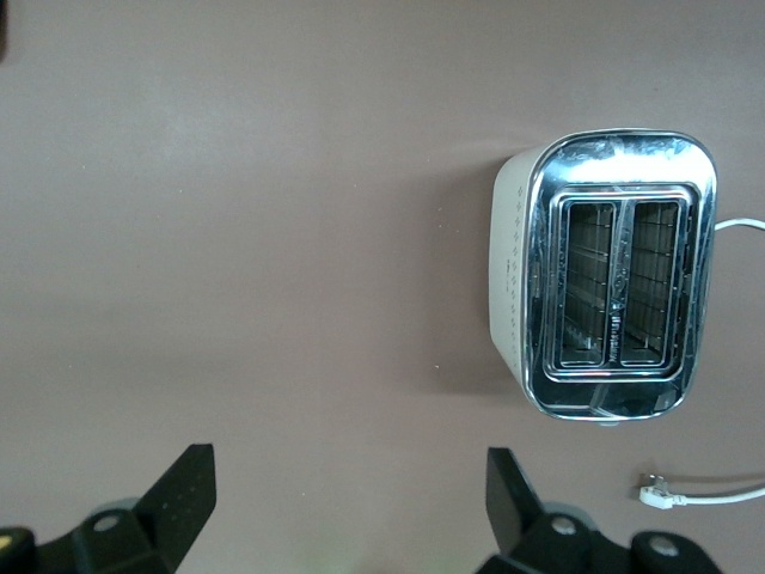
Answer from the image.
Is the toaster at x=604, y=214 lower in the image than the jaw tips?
No.
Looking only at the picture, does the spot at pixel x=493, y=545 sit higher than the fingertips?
No.
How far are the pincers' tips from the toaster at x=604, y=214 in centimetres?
I'd put it at 31.9 cm.
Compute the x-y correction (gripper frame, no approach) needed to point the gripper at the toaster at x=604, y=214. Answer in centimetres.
Move 19.6 cm right and 9.5 cm up.
